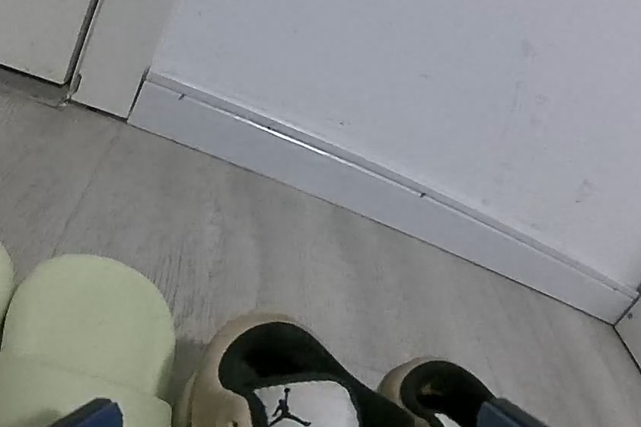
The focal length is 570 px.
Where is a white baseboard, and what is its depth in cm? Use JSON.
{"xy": [176, 111], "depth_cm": 53.4}
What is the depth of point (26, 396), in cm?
20.8
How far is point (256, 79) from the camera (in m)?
0.536
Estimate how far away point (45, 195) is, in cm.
39.8
